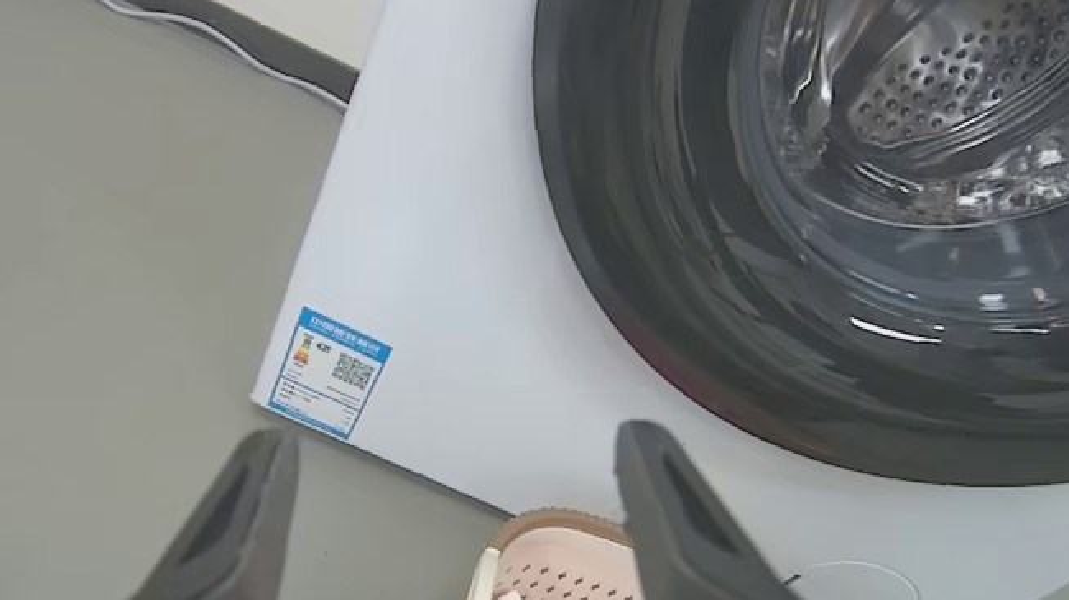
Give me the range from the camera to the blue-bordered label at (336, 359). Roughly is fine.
Seen from the camera, the blue-bordered label at (336, 359) lies at a depth of 59 cm.
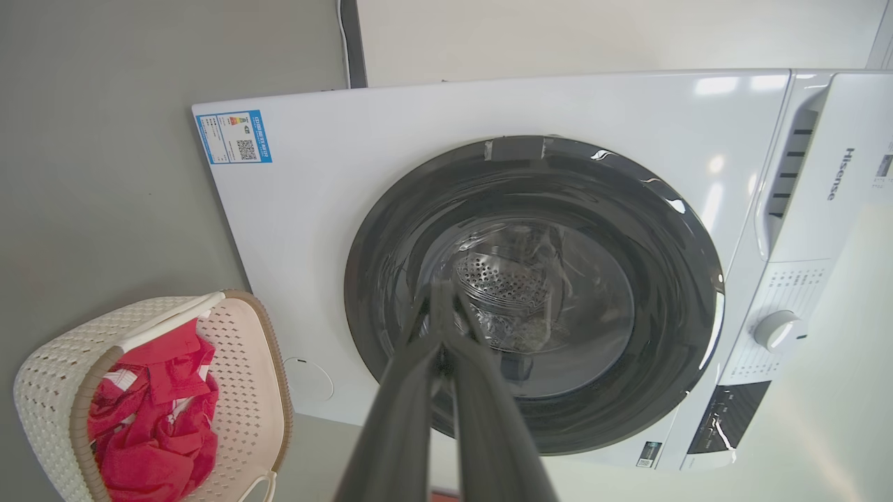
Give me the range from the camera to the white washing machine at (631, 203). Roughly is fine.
Seen from the camera, the white washing machine at (631, 203) lies at a depth of 39 cm.
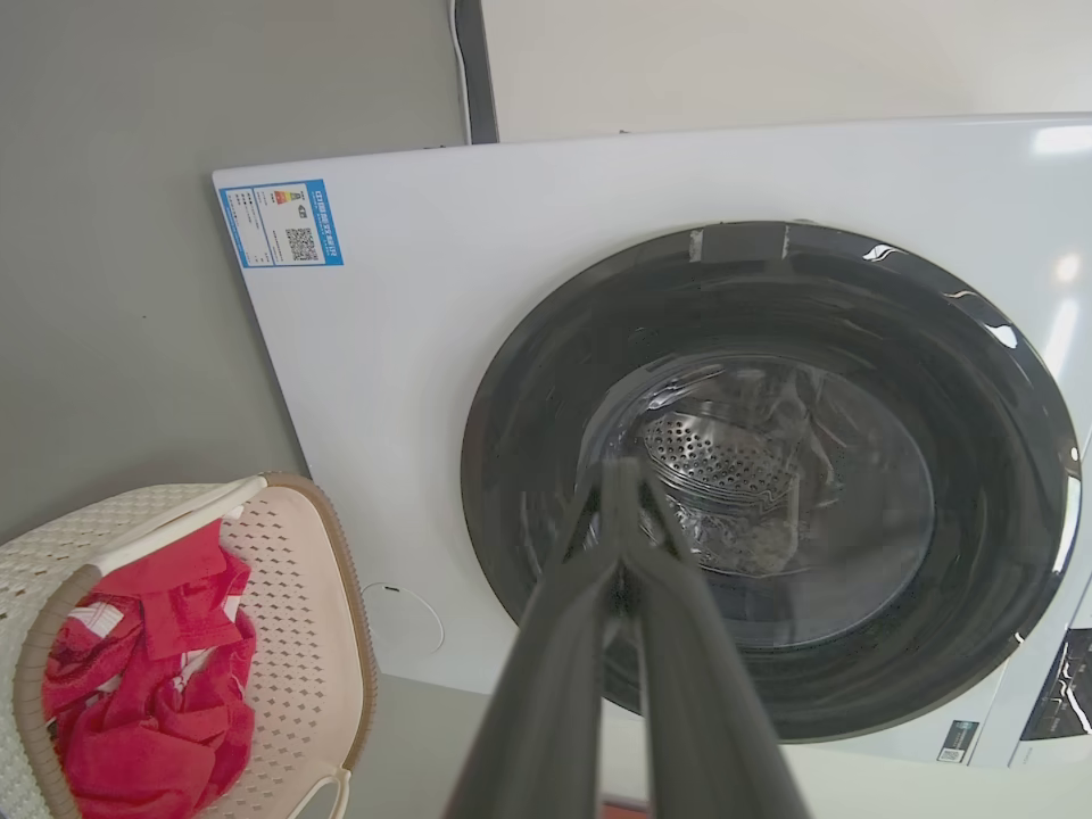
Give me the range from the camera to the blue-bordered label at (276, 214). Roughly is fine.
Seen from the camera, the blue-bordered label at (276, 214) lies at a depth of 45 cm.
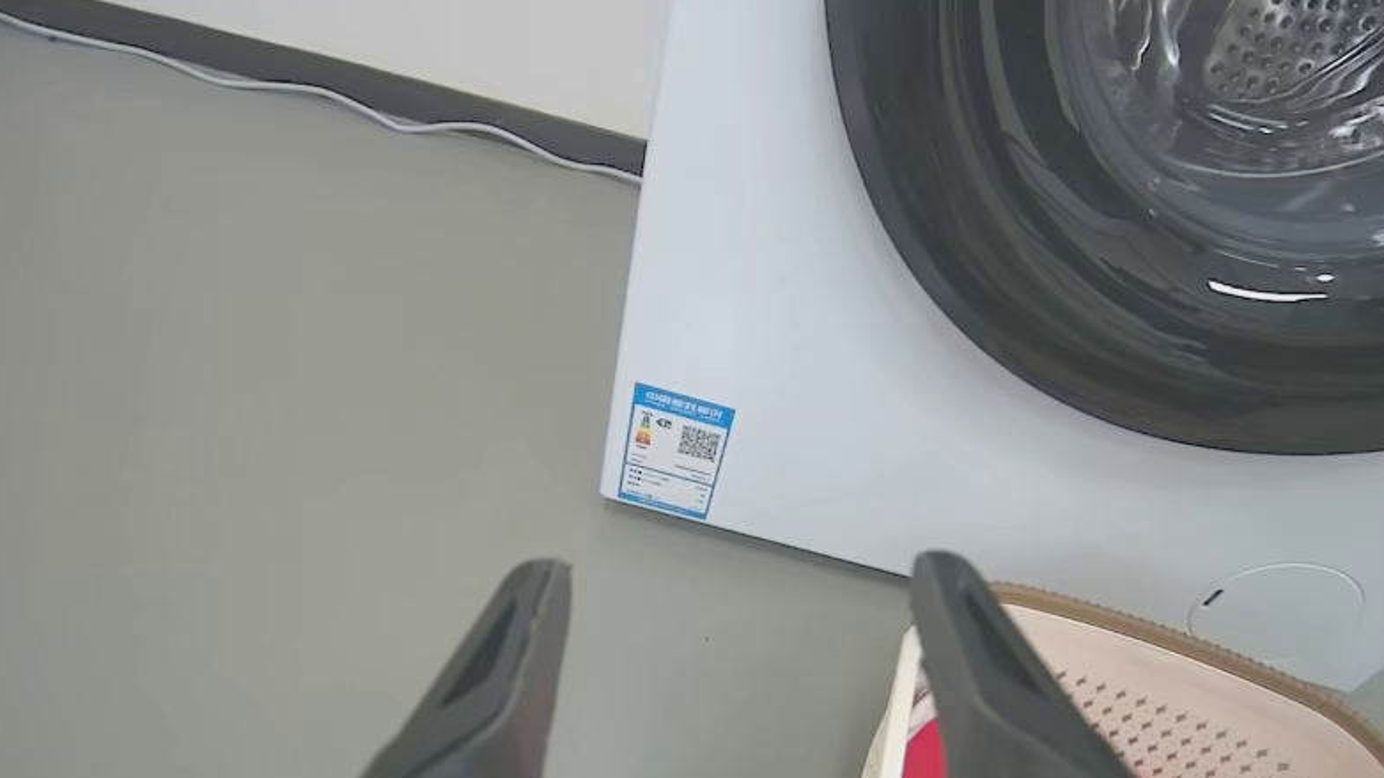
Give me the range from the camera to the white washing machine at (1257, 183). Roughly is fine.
Seen from the camera, the white washing machine at (1257, 183) lies at a depth of 43 cm.
